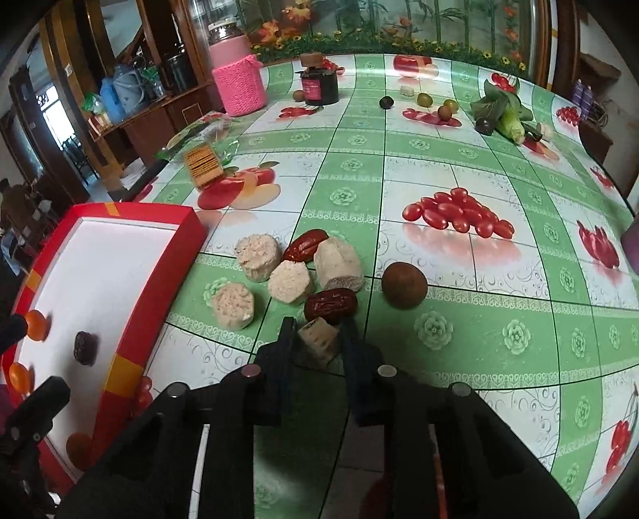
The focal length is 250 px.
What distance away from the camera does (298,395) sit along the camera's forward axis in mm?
109

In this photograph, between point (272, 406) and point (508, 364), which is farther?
point (508, 364)

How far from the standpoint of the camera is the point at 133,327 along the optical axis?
0.112 meters

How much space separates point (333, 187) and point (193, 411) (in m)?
0.182

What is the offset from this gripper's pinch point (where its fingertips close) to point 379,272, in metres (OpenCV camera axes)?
(0.036, -0.031, 0.015)

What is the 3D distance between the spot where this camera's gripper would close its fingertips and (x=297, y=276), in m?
0.032

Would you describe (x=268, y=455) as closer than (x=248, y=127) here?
Yes

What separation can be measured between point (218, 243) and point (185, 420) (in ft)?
0.462

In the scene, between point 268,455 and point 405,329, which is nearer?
point 268,455

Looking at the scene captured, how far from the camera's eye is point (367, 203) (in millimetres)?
180

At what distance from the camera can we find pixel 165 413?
0.174 ft

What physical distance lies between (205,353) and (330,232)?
0.113 m

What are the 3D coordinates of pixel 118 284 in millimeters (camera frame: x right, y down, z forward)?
(-168, 18, 157)

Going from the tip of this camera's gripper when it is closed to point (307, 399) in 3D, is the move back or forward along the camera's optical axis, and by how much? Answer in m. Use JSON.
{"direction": "back", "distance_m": 0.022}

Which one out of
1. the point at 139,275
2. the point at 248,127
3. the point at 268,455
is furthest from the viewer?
the point at 248,127

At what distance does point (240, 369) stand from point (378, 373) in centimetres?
4.8

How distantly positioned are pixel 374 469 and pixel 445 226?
15.8 cm

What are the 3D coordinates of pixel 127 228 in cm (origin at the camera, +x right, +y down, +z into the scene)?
(-19.4, -3.6, 19.5)

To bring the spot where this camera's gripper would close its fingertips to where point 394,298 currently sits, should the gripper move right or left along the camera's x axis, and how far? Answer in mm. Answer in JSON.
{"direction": "right", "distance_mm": 39}

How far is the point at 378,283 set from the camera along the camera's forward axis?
141mm

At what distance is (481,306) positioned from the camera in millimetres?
122

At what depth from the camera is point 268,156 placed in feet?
0.802

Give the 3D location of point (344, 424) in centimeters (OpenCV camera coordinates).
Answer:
(1.3, 7.6, 9.7)

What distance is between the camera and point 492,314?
117 millimetres

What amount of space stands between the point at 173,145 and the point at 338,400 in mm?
334

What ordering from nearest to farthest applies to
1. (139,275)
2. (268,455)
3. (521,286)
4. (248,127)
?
(268,455) → (521,286) → (139,275) → (248,127)

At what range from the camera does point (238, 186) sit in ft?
0.719
